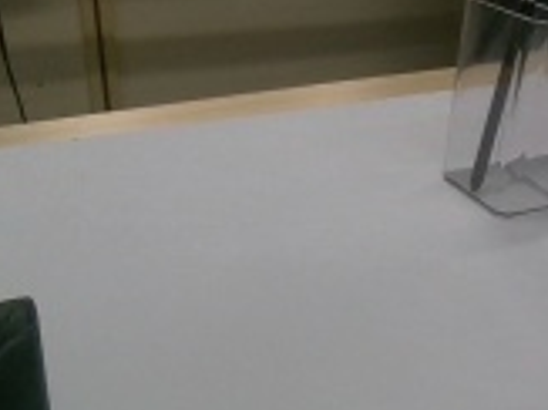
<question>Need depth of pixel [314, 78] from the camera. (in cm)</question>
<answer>Approximately 183.3cm.</answer>
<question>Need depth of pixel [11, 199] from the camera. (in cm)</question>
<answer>Approximately 38.4cm.</answer>
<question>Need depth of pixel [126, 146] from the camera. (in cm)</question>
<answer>Approximately 44.3cm.</answer>
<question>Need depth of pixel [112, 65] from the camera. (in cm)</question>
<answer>Approximately 158.3cm.</answer>
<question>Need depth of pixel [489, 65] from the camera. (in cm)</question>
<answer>Approximately 36.5cm.</answer>
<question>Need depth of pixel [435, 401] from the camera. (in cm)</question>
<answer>Approximately 25.2cm.</answer>
